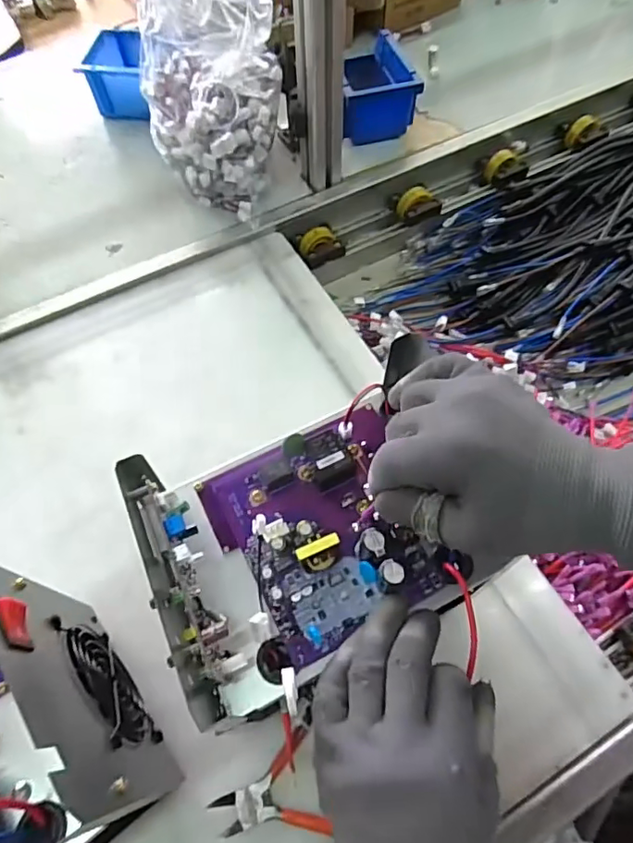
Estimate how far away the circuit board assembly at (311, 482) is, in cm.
32.6
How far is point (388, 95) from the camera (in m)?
0.689
